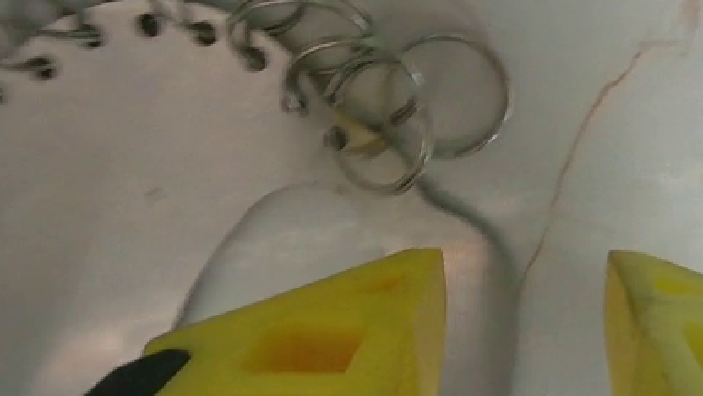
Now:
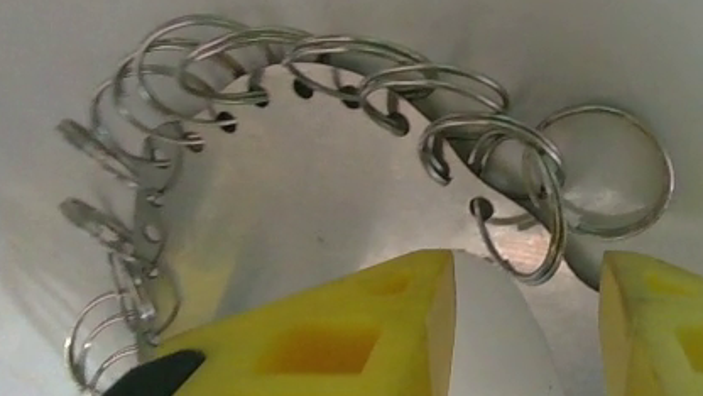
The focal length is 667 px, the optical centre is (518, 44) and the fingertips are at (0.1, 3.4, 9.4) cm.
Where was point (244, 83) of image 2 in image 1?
[72, 22]
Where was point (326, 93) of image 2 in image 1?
[174, 30]
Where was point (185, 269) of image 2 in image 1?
out of view
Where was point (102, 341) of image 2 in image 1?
out of view
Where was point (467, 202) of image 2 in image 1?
[321, 134]
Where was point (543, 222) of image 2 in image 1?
[396, 149]
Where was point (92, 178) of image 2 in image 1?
out of view
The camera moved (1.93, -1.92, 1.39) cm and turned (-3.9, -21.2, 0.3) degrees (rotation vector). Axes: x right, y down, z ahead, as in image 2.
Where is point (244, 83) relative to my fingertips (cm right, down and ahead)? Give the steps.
Match in image 1: (72, 22)
Lens distortion: small
With the camera's turn undone = (72, 22) rotated by (3.9, 21.2, -0.3) degrees = (368, -16)
Parallax in x = 368 − 244 = 124 px
Pixels from centre = 368 − 518 = -150 px
Depth = (focal length × move right − pixels from centre × move ahead) ÷ parallax = (667 × 1.93 − (-150) × 1.39) ÷ 124 = (1287.31 − (-208.5)) ÷ 124 = 1495.81 ÷ 124 = 12.1 cm
Right of the camera = (x − centre x) × depth ÷ focal length = (244 − 518) × 12.1 ÷ 667 = -5.0 cm
Down from the camera = (y − centre y) × depth ÷ focal length = (83 − 44) × 12.1 ÷ 667 = 0.7 cm
Offset = (right, down, depth) − fingertips = (-5.0, 0.7, 12.1) − (0.1, 3.4, 9.4) = (-5.1, -2.7, 2.7) cm
Between the fingers? no
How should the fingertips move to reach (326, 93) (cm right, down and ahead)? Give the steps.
Match in image 1: (174, 30)
Lens distortion: small
With the camera's turn undone = (174, 30) rotated by (3.9, 21.2, -0.3) degrees = (446, -11)
Parallax in x = 446 − 326 = 120 px
Pixels from centre = 446 − 518 = -72 px
Depth = (focal length × move right − pixels from centre × move ahead) ÷ parallax = (667 × 1.93 − (-72) × 1.39) ÷ 120 = (1287.31 − (-100.08)) ÷ 120 = 1387.39 ÷ 120 = 11.6 cm
Right of the camera = (x − centre x) × depth ÷ focal length = (326 − 518) × 11.6 ÷ 667 = -3.3 cm
Down from the camera = (y − centre y) × depth ÷ focal length = (93 − 44) × 11.6 ÷ 667 = 0.9 cm
Offset = (right, down, depth) − fingertips = (-3.3, 0.9, 11.6) − (0.1, 3.4, 9.4) = (-3.4, -2.5, 2.2) cm
Between the fingers? no
